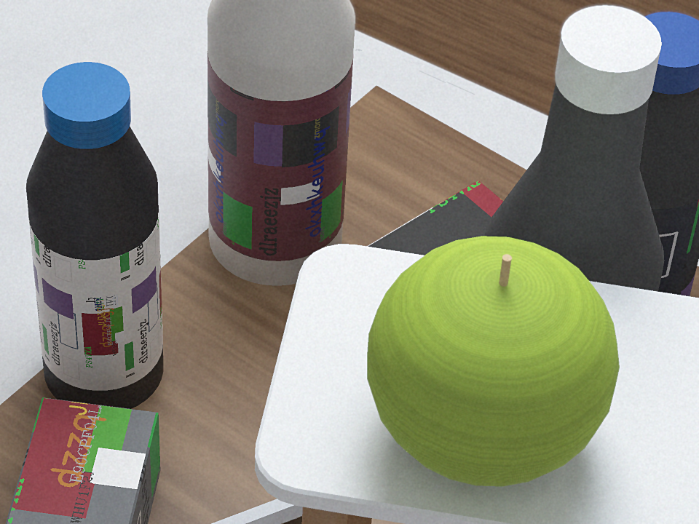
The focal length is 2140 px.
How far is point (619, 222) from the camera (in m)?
0.676
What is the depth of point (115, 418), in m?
0.781
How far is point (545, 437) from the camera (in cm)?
57.6
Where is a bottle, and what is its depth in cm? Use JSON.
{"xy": [95, 243], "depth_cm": 75.7}
